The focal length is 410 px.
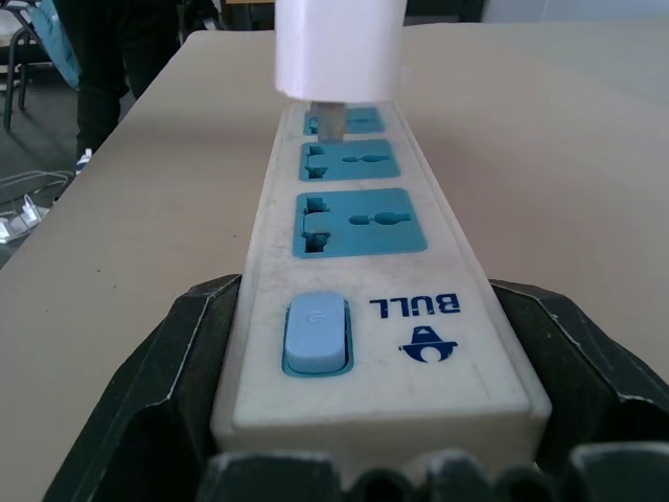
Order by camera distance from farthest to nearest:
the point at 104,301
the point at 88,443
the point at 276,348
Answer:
the point at 104,301 → the point at 276,348 → the point at 88,443

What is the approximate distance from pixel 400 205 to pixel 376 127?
0.204ft

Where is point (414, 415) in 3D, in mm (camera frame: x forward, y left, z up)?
(64, -13, -26)

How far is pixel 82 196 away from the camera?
208 millimetres

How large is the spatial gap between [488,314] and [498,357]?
10 millimetres

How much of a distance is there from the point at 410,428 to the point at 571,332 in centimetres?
3.0

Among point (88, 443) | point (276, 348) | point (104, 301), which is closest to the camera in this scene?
point (88, 443)

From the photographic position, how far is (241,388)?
0.225 ft

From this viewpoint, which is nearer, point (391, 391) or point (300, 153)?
point (391, 391)

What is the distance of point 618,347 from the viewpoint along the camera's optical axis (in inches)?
2.48

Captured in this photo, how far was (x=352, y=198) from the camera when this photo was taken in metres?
0.117

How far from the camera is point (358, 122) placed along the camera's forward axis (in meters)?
0.167

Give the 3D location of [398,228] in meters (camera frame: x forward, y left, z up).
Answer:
(0.103, -0.017, 0.006)

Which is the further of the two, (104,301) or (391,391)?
(104,301)

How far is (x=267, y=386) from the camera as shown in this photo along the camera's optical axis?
0.226 feet

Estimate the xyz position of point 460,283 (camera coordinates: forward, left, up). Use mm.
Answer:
(84, -27, -7)

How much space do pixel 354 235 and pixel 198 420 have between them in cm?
5.6

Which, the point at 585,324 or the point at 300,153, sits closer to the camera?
the point at 585,324

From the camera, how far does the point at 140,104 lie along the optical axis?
318 millimetres

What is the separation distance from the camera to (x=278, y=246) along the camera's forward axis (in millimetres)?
101

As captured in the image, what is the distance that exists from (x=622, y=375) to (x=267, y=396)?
53 millimetres

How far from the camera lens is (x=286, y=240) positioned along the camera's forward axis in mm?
103
